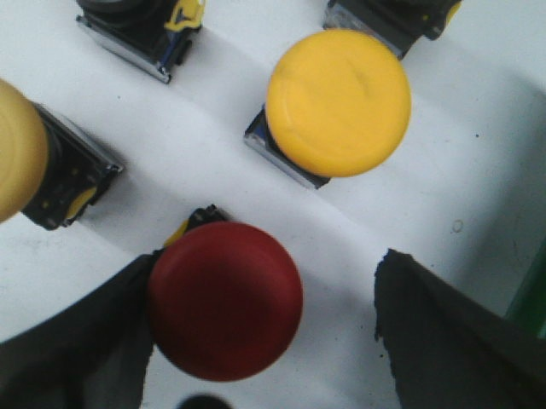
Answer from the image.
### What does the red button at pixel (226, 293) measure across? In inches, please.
About 1.4 in.

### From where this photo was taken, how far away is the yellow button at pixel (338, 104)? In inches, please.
Looks like 4.2 in.

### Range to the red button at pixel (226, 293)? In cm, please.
Close to 10.0 cm.

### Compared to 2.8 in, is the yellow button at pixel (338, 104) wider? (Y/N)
N

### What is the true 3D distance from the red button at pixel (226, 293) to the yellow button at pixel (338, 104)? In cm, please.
Around 5.5 cm.

